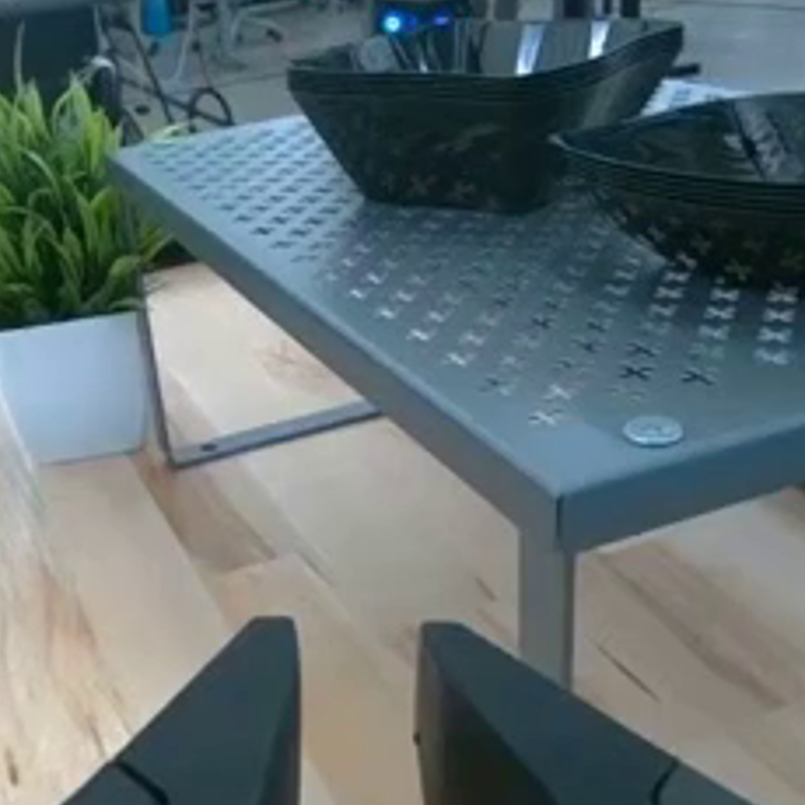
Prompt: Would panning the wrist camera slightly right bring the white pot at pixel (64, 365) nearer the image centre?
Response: No

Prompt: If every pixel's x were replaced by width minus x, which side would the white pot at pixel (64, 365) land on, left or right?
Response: Right

